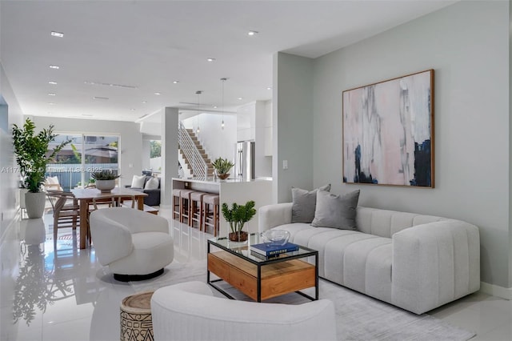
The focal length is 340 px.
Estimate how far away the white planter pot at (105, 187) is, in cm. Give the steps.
Endpoints: (95, 185), (115, 185)
Physical size ≈ 33.2 cm
Size in the image = 115 − 95 = 20 px
Distance = focal length × physical size / size in the image = 340 × 33.2 / 20 = 564.4 cm
